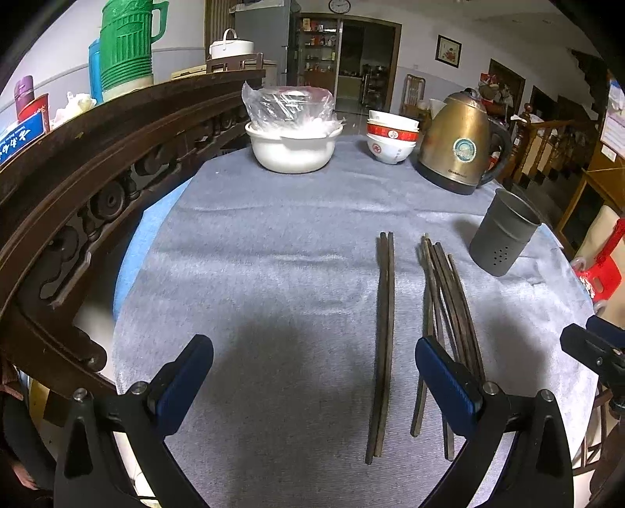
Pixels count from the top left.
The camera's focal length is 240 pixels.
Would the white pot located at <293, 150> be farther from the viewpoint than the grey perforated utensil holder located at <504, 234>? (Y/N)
Y.
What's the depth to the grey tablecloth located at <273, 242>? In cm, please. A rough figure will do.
28 centimeters.
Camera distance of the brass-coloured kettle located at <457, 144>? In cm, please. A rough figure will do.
36 centimeters.
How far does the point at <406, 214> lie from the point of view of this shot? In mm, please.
344 millimeters.
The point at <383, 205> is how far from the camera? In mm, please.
355 millimeters.
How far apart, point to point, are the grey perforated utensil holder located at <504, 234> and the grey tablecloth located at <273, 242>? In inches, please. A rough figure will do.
12 inches.
